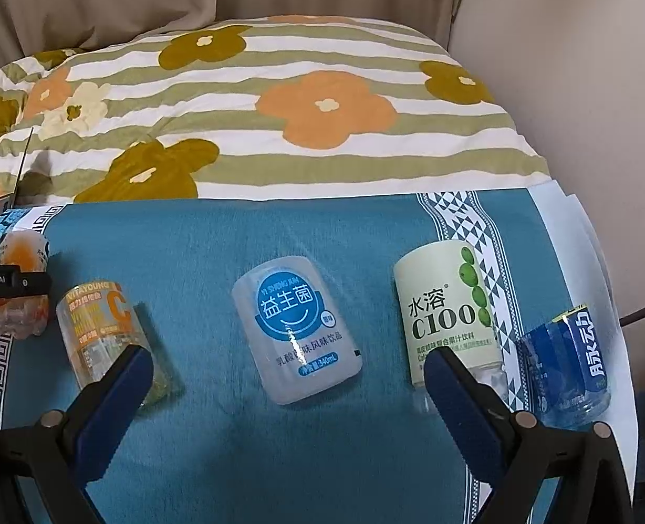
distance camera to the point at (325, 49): 73.9 centimeters
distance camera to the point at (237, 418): 19.3 centimeters
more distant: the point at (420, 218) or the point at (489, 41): the point at (489, 41)
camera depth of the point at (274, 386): 16.5 centimeters
